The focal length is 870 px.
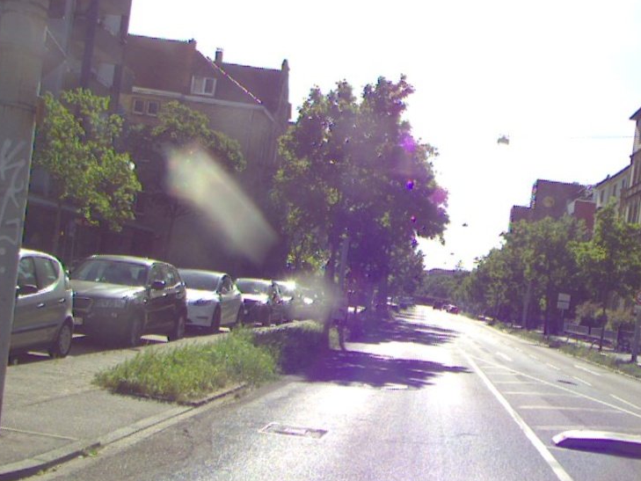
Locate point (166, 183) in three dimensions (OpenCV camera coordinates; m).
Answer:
(-8.69, -3.07, 51.45)

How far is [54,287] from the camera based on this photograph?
13.3 m

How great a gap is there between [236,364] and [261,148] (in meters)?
52.7

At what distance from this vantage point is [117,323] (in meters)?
15.6

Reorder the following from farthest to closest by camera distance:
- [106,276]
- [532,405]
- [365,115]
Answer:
[365,115] → [106,276] → [532,405]

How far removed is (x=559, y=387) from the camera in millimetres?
18811

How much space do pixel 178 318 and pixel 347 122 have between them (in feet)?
32.0

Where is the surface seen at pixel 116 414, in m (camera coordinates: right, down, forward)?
(-2.03, 1.69, 8.88)

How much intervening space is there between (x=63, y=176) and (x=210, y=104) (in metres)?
28.1

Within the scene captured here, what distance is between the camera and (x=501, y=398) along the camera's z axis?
14.8 m

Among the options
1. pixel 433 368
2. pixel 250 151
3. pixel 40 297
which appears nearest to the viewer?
pixel 40 297

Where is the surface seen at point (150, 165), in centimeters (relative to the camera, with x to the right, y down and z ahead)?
(-996, -419, 5376)

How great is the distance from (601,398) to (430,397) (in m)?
5.61

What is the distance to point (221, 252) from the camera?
63.5 m

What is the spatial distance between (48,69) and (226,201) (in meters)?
45.4

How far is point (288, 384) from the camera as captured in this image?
13.9 metres

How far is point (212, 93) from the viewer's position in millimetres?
64463

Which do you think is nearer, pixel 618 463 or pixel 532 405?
pixel 618 463

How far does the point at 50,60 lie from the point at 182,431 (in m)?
3.50

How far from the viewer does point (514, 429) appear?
36.2ft

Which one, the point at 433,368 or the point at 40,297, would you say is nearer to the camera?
the point at 40,297

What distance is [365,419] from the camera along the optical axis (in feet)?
34.0

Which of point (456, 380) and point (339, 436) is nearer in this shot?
point (339, 436)
